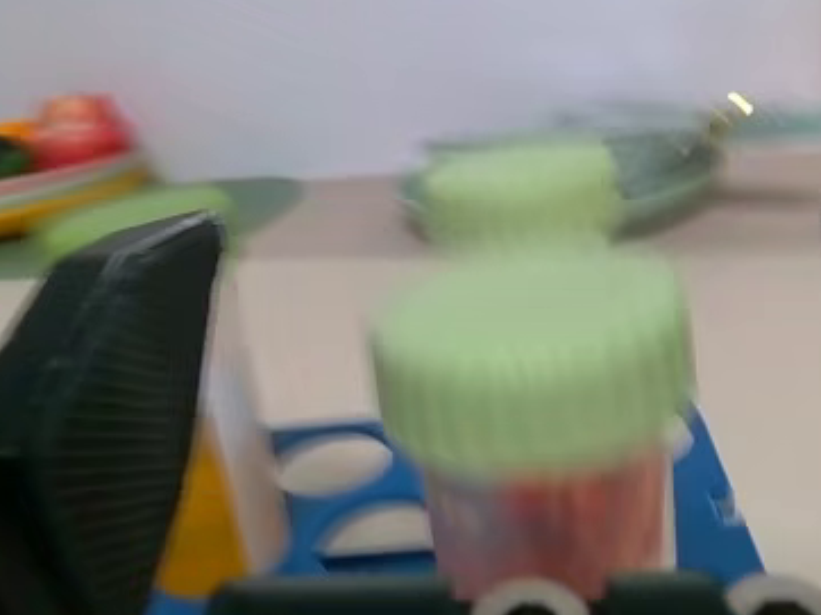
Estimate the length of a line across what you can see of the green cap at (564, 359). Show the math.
Actual size ≈ 3.9 cm
Edge pixels: (374, 378), (690, 348)
Size in pixels = √((690 − 374)² + (378 − 348)²) = 317 px
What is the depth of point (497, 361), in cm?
10.1
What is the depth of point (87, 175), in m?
0.658
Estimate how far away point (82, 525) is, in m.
0.067
